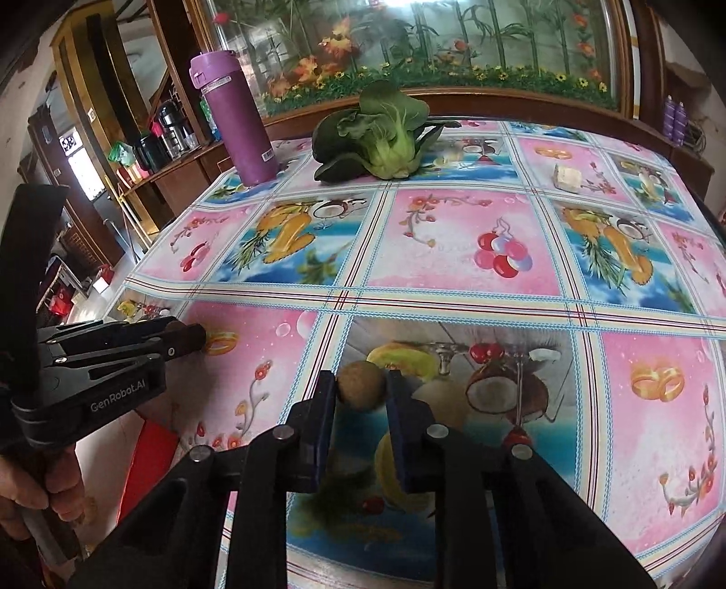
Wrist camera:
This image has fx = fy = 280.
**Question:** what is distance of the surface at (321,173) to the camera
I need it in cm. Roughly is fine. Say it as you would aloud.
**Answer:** Twenty-seven centimetres

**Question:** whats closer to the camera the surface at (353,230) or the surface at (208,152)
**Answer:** The surface at (353,230)

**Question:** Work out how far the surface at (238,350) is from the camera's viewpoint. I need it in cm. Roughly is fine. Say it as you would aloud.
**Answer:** Sixteen centimetres

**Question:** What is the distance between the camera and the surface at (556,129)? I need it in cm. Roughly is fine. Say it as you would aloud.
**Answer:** Twenty-seven centimetres

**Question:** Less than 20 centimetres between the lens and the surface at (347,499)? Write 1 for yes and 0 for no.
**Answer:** 1

